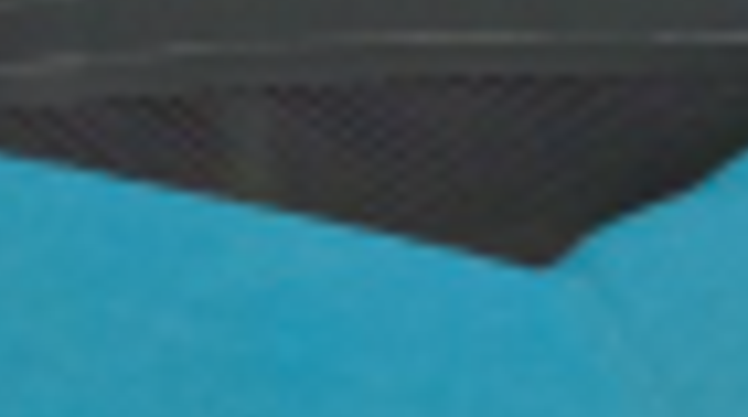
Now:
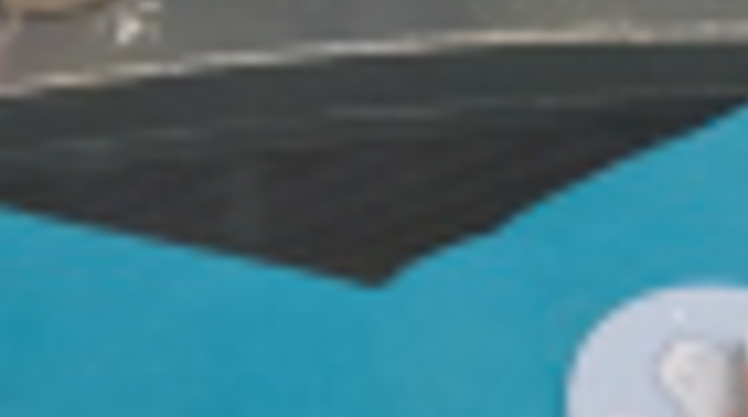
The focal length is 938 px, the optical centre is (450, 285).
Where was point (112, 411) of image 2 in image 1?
out of view
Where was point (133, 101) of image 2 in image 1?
[119, 4]
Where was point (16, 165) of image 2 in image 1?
out of view
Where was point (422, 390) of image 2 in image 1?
out of view
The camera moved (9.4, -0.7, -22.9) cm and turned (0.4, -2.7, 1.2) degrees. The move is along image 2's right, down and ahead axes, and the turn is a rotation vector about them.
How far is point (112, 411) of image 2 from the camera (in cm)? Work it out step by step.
Match in image 1: out of view, so can't triangulate
Estimated depth ≈ 45.5 cm
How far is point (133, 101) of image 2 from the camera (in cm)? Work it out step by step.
Match in image 1: (119, 4)
Lens distortion: too large to triangulate
Estimated depth ≈ 78.3 cm
